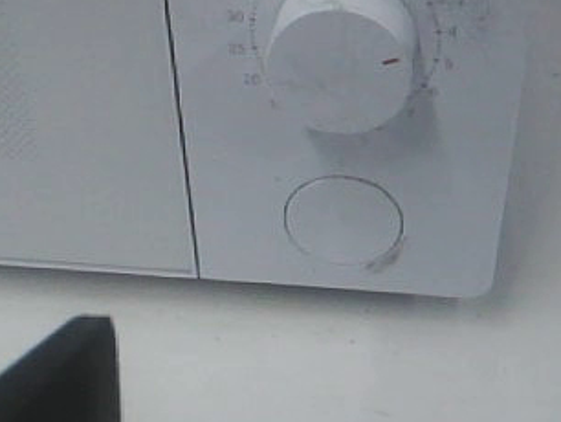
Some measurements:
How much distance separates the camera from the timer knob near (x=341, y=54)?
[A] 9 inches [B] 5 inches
[A] 9 inches

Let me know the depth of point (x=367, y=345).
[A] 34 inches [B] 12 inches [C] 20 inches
[B] 12 inches

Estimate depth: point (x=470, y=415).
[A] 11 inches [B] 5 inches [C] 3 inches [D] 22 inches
[A] 11 inches

